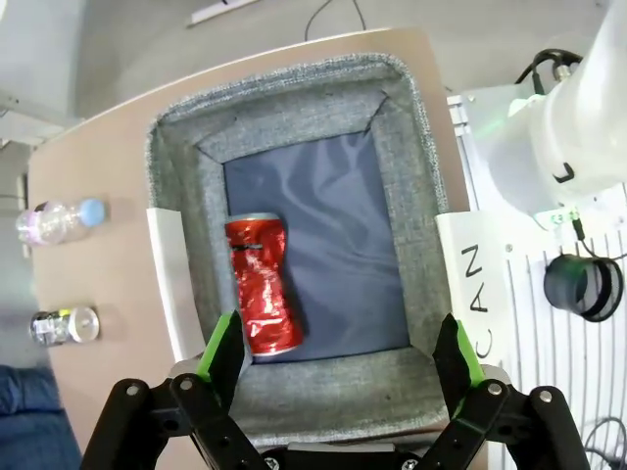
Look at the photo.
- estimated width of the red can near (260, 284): 4.3cm
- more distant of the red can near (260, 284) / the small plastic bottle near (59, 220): the small plastic bottle
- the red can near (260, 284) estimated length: 12.2cm
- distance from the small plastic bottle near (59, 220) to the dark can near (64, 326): 13.4cm
